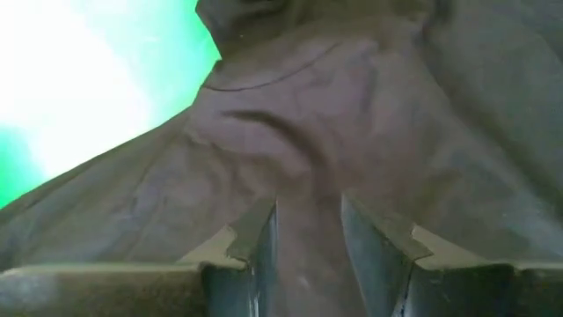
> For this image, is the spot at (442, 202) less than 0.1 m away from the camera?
No.
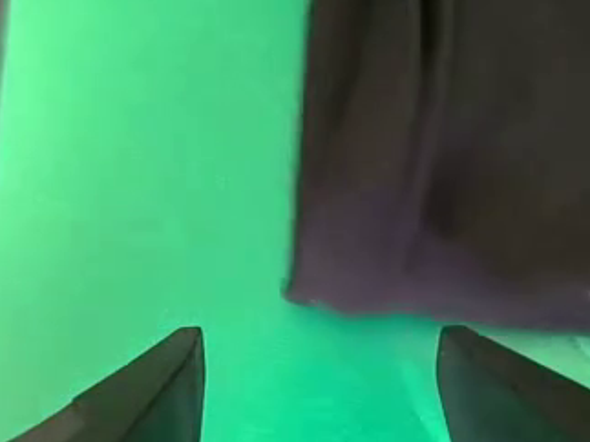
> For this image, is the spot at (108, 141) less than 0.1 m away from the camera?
No.
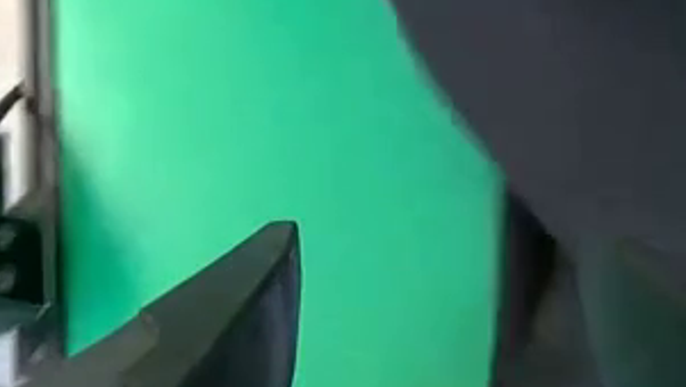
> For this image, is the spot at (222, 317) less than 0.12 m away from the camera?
Yes.
